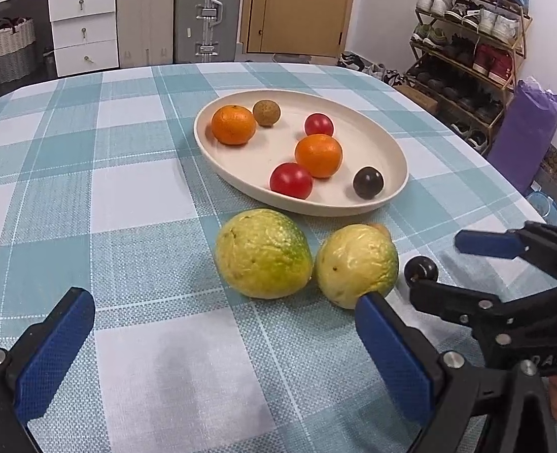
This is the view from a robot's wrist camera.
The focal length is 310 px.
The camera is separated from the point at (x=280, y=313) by 205 mm.
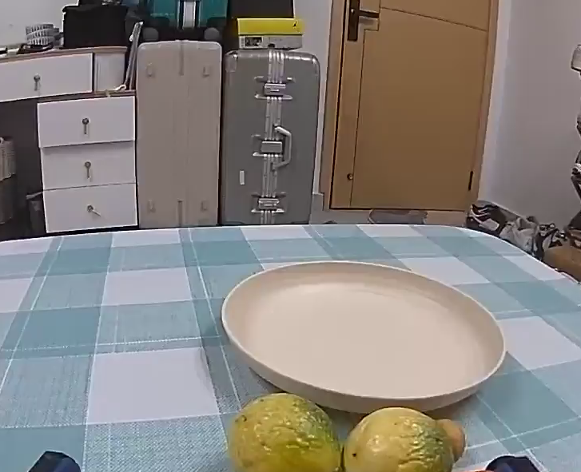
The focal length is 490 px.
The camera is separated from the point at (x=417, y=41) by 2331 mm.
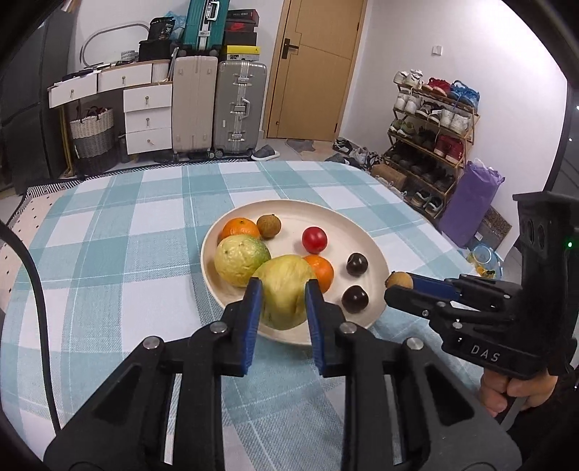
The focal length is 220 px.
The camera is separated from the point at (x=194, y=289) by 230 mm.
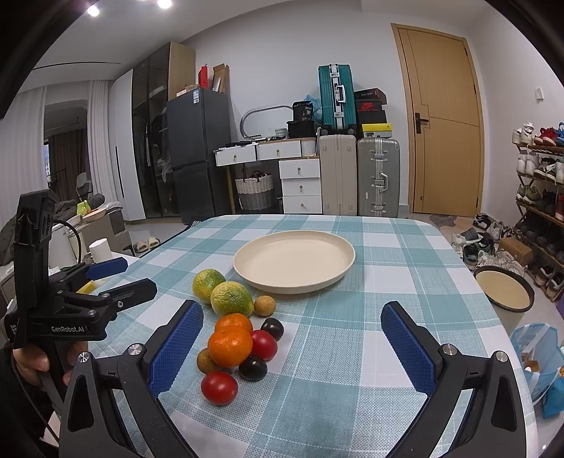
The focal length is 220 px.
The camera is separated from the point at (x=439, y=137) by 1672 mm.
